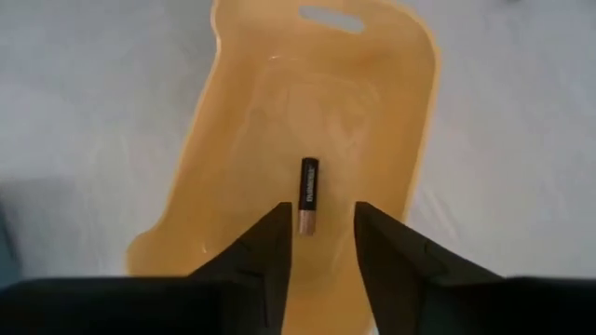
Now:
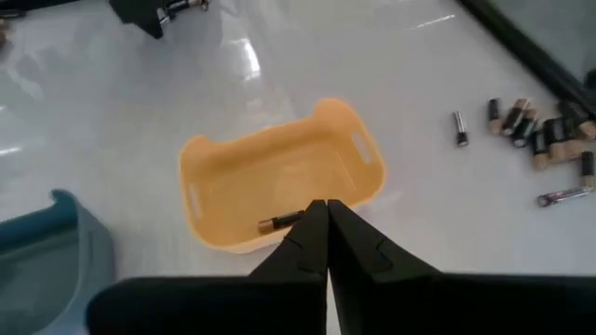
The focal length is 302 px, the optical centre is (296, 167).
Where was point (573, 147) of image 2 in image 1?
out of view
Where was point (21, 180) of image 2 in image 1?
out of view
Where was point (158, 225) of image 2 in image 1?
[62, 180]
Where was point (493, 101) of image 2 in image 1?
out of view
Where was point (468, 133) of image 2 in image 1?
out of view
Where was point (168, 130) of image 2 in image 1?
[39, 25]
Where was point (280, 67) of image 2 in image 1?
out of view
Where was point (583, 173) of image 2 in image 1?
out of view
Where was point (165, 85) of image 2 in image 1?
out of view
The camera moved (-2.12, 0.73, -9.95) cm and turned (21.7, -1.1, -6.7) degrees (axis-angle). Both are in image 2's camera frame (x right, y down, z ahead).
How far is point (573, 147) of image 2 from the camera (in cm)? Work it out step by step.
Same point in image 1: out of view, so can't triangulate
Depth ≈ 29.4 cm
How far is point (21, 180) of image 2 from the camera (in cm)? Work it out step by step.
Same point in image 1: out of view, so can't triangulate
Depth ≈ 30.3 cm
